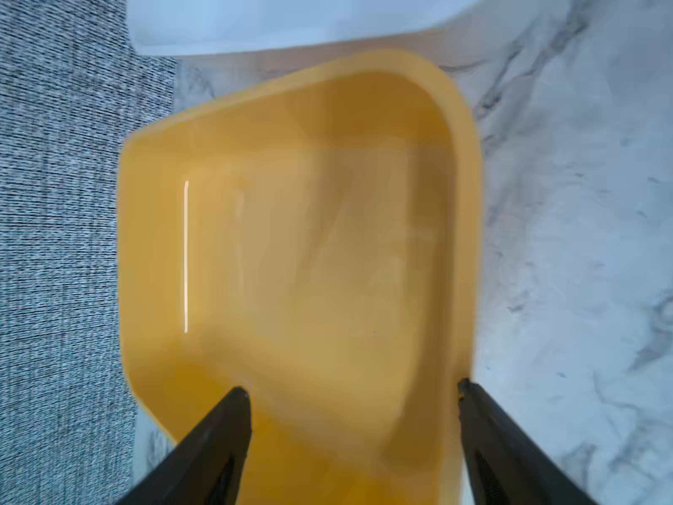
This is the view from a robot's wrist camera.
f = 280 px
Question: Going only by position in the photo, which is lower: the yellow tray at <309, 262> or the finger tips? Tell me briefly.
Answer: The finger tips are lower in the photo.

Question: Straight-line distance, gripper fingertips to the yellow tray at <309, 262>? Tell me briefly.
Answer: From the end effector fingertips to the yellow tray at <309, 262> it is 5.2 inches.

